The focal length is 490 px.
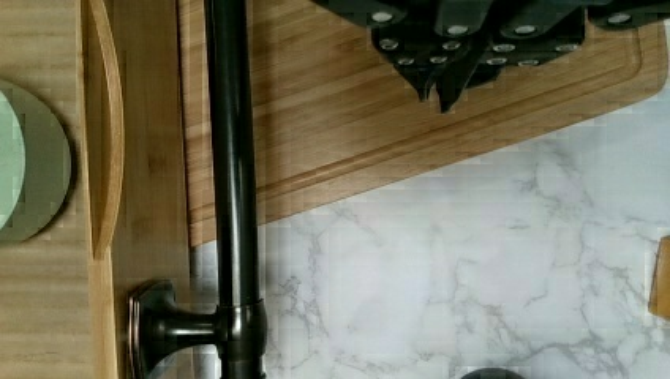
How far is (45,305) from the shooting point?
1.066 ft

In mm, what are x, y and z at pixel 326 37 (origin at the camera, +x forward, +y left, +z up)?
(323, 11, 97)

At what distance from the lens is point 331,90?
324 mm

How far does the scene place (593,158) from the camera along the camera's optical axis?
1.064ft

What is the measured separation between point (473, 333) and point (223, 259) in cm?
18.2

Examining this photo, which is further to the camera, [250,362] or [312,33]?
[312,33]

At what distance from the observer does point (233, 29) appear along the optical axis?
0.833ft

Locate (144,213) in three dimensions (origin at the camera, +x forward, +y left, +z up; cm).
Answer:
(26.5, 10.7, -1.6)

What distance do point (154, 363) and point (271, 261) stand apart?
116mm

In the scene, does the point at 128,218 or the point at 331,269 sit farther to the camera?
the point at 331,269

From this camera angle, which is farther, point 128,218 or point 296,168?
point 296,168

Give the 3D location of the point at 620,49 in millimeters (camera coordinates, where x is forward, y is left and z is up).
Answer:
(308, -175, 85)

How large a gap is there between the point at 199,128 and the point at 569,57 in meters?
0.24

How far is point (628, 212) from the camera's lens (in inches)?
12.75

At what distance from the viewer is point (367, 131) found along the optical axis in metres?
0.32

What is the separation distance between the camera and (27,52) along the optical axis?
32.2 cm

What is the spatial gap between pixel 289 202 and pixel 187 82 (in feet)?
0.35

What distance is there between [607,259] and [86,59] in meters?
0.33

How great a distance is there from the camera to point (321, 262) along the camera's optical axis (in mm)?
343

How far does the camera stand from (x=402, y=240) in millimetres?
337

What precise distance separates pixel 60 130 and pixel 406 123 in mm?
218
